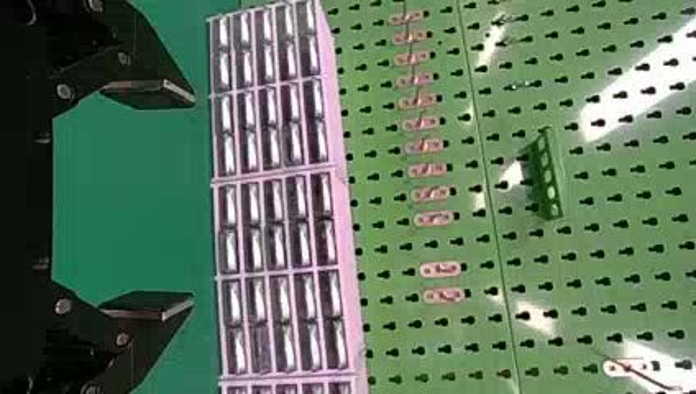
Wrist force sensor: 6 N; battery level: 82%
Camera distance of the green bracket at column 549, row 176? (in inches) Number only.

24.8

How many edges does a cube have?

Twelve edges

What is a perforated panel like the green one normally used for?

It is normally used for hanging tools and parts on hooks or holders.

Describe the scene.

Two dark gripper jaws reach in from the left over a plain green surface, next to a pink rack divided into many small compartments with shiny contents. To the right is a green perforated panel with a column of small pinkish hooks or holders and a green bracket. Bright patches of light reflect off the panel.

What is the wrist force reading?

The wrist force sensor reads 6 N.

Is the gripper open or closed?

The gripper is open, with a wide gap between its two dark jaws.

